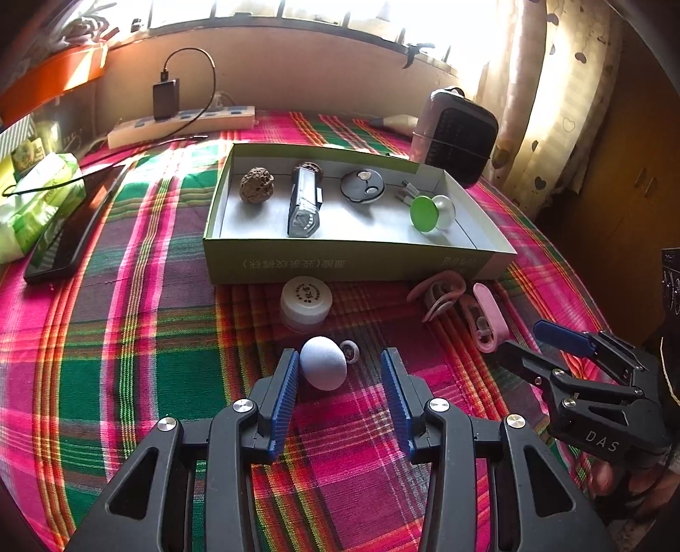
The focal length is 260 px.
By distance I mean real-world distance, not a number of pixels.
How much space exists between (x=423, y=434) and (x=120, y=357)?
14.9cm

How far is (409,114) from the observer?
534 millimetres

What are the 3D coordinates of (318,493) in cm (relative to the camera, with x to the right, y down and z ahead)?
(-1.0, 9.0, 8.9)

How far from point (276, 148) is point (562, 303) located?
363mm

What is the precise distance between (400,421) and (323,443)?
49 millimetres

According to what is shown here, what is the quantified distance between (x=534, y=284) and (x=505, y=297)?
74 millimetres

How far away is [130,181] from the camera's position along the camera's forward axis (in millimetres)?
197

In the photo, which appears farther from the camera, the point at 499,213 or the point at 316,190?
the point at 499,213

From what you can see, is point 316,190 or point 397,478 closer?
point 397,478

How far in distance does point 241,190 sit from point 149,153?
21.0cm

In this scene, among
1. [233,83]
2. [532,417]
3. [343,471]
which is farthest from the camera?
[233,83]

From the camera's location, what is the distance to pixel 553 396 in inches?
3.57

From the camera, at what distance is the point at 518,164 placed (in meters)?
0.665

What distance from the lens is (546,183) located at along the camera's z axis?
2.152 feet

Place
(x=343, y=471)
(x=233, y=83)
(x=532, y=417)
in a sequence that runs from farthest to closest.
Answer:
(x=233, y=83) > (x=532, y=417) > (x=343, y=471)

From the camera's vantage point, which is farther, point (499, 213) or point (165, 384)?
point (499, 213)

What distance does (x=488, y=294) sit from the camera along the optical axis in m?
0.163

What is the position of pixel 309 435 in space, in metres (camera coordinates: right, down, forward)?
(-0.014, 0.068, 0.107)

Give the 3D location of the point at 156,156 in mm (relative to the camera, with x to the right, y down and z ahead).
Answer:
(-231, -167, 239)

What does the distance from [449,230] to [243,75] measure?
49.2cm

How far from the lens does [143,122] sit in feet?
0.875

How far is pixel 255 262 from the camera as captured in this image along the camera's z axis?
13.8 centimetres

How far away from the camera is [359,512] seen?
0.086 m
